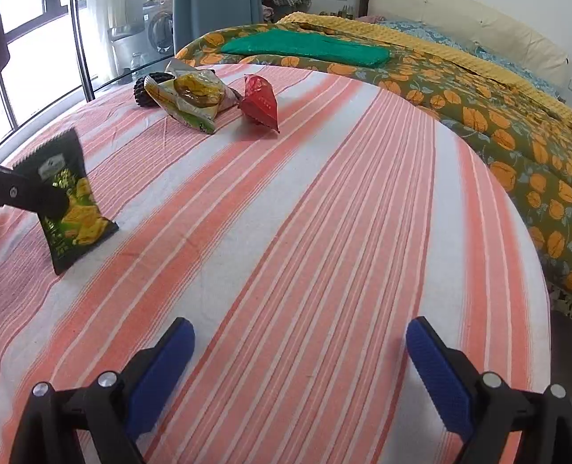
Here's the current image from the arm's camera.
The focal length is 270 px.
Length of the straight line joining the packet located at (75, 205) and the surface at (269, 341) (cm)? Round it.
about 14 centimeters
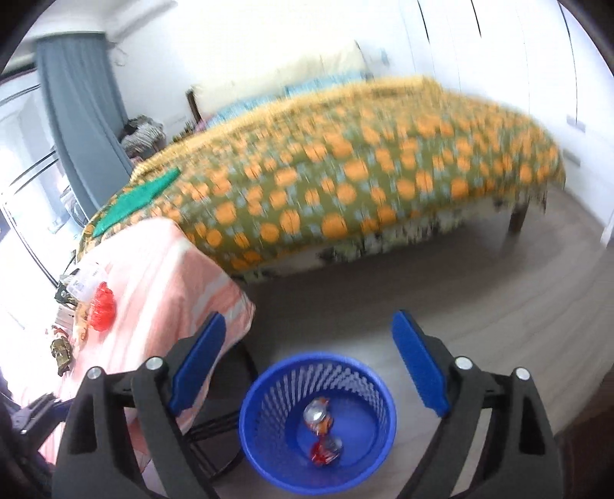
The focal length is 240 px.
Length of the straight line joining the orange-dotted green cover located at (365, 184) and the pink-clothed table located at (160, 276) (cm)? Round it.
about 41 centimeters
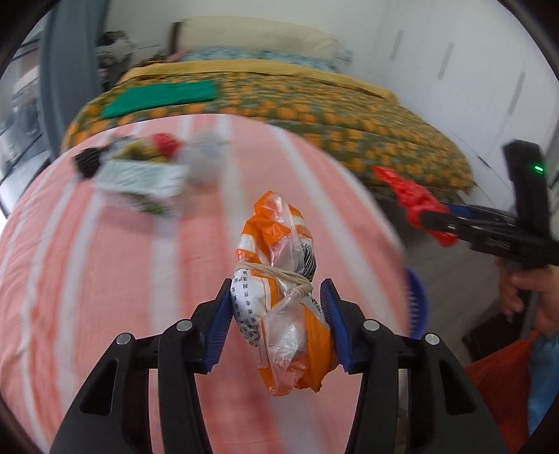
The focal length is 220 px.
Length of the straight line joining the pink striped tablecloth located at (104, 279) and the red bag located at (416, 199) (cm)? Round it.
about 32 centimeters
